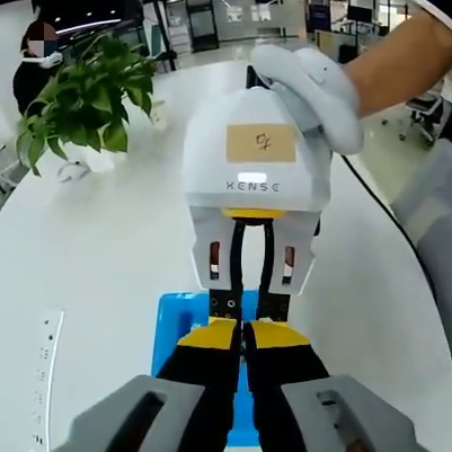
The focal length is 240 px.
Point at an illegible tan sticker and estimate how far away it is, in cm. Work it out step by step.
Position in the image: (265, 142)
Edges: (227, 143), (294, 143)
Span in pixels = 294 - 227 = 67 px
True span ≈ 2.5 cm
Distance from the camera = focal length * true span / span in pixels = 240 * 2.5 / 67 = 9.0 cm
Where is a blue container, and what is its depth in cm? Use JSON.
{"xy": [183, 313], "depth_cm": 27.6}
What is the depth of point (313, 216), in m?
0.145
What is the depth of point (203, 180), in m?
0.089
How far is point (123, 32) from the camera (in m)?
3.644
